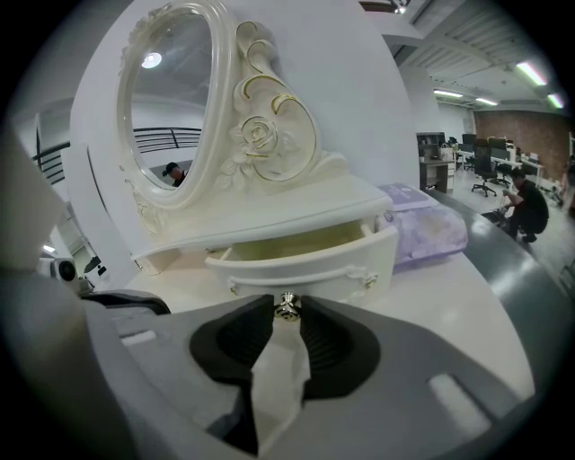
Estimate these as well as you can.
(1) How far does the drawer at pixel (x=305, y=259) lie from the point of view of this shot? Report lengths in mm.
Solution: 100
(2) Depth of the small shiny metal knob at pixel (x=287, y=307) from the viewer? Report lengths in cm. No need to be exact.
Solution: 10
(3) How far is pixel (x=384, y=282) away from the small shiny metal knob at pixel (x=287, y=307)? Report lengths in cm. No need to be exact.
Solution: 9
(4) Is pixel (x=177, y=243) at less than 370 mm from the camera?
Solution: Yes
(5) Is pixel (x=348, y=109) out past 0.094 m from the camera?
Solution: Yes
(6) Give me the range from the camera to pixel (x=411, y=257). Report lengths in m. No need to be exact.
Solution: 0.11
